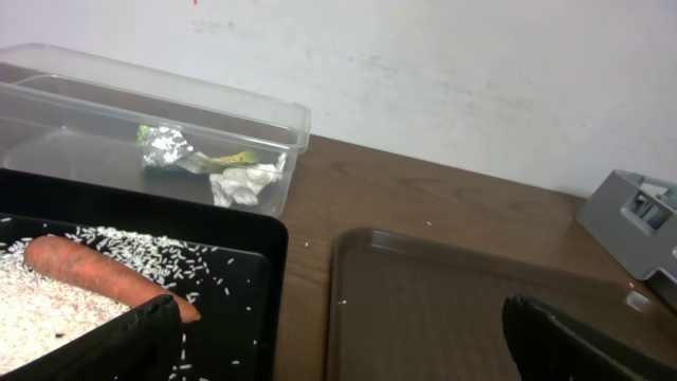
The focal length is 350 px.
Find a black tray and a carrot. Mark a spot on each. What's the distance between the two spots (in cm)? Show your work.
Black tray: pixel (59, 202), depth ≈ 29.9 cm
Carrot: pixel (57, 257), depth ≈ 24.6 cm
Offset across the image ≈ 5.7 cm
Depth offset = 29.9 - 24.6 = 5.3 cm
Total distance = sqrt(offset across the image^2 + depth offset^2) = sqrt(5.7^2 + 5.3^2) = 7.8 cm
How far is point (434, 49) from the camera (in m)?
0.547
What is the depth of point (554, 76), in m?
0.572
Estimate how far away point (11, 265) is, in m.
0.256
